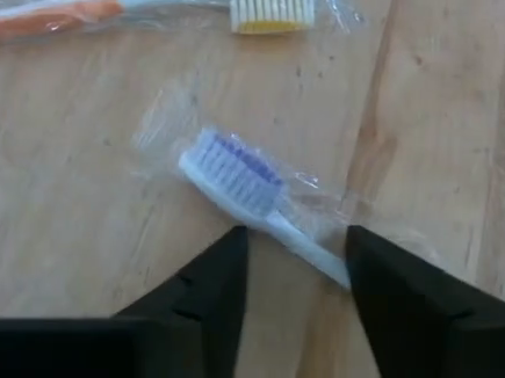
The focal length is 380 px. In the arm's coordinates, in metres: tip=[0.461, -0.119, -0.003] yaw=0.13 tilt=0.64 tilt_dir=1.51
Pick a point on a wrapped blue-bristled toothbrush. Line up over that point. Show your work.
Wrapped blue-bristled toothbrush: pixel (258, 193)
Spot straight below the gripper: (292, 239)
Offset right in the image ≈ -0.010 m
Offset up in the image ≈ 0.012 m
Image right, in the arm's axes = (cos(yaw), sin(yaw)) = (cos(0.13), sin(0.13)) = (0.992, 0.130)
Image up, in the arm's axes = (-sin(yaw), cos(yaw)) = (-0.130, 0.992)
Move = offset right × image right + offset up × image up = -0.010 × (0.992, 0.130) + 0.012 × (-0.130, 0.992) = (-0.011, 0.011) m
Target = tip + move = (0.461, -0.119) + (-0.011, 0.011) = (0.450, -0.108) m
Distance to move = √((-0.011)² + 0.011²) = 0.016 m
Lined up before the move (within 0.02 m)? 0.016 < 0.02, so yes
